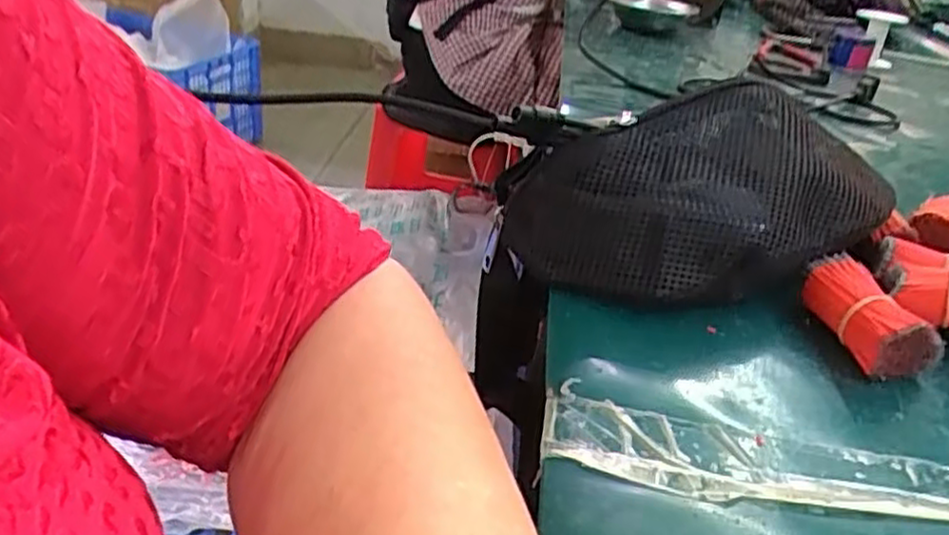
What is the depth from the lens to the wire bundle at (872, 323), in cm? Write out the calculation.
Edges: (811, 264), (929, 367)
Physical size across the view ~ 8.2 cm
Apparent size = sqrt((929 - 811)**2 + (367 - 264)**2) = 157 px
Focal length ~ 740 px
Depth = focal length * physical size / apparent size = 740 * 8.2 / 157 = 38.6 cm
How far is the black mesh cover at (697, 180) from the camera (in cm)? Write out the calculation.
Edges: (528, 272), (852, 147)
Physical size across the view ~ 20.0 cm
Apparent size = sqrt((852 - 528)**2 + (272 - 147)**2) = 347 px
Depth = focal length * physical size / apparent size = 740 * 20.0 / 347 = 42.7 cm
